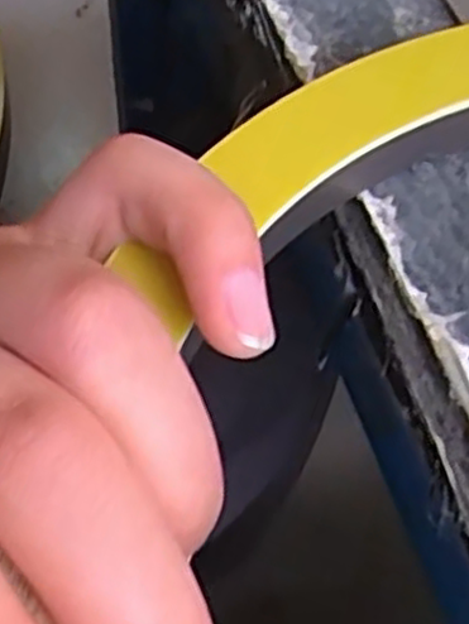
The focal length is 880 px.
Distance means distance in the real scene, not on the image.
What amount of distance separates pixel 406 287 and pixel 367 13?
75 mm

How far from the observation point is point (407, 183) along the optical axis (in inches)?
7.06

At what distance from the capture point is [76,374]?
0.11 m

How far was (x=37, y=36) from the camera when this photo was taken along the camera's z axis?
1.40 m

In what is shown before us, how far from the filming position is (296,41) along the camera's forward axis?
0.652ft

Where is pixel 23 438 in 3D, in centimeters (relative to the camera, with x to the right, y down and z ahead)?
(-2.5, 1.5, 10.6)

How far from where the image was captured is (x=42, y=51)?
140.4 centimetres

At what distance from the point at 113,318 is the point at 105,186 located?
0.111 ft

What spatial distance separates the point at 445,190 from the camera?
179 millimetres

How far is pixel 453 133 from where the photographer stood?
175 mm

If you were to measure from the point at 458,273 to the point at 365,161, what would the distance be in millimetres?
27

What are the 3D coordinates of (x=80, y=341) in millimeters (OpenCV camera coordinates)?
(-20, 4, 114)

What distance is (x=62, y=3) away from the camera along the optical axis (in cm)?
135.8

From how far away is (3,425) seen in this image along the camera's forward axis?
0.11 meters

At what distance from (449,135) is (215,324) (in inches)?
2.89

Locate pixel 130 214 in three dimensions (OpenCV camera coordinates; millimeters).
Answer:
(-16, -16, 139)

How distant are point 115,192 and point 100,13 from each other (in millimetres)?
1200
